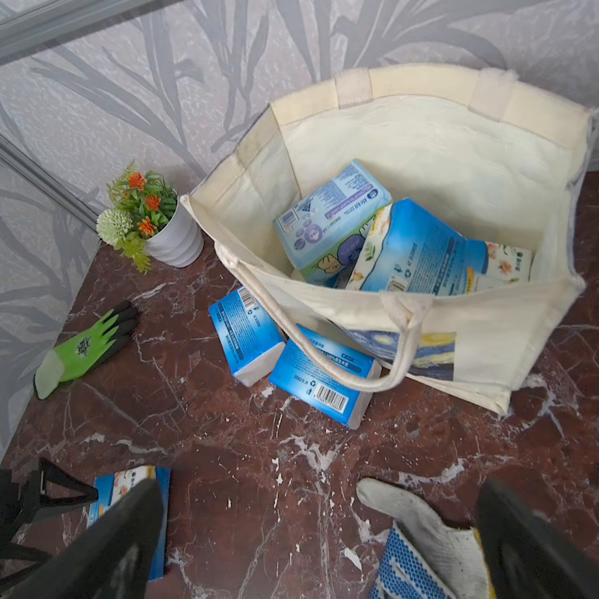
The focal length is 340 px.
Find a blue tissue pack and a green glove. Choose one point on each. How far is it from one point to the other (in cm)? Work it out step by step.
Blue tissue pack: at (322, 227), depth ≈ 40.1 cm
Green glove: at (92, 346), depth ≈ 69.0 cm
Gap across the image ≈ 49.5 cm
Depth gap = 69.0 - 40.1 = 28.9 cm
Total distance = sqrt(gap across the image^2 + depth gap^2) = sqrt(49.5^2 + 28.9^2) = 57.3 cm
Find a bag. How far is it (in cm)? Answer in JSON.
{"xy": [468, 142], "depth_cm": 36.1}
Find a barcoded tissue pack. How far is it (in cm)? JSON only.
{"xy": [299, 377], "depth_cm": 46.9}
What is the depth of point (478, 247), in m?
0.391
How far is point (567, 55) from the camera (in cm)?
45.0
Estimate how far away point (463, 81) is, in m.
0.332
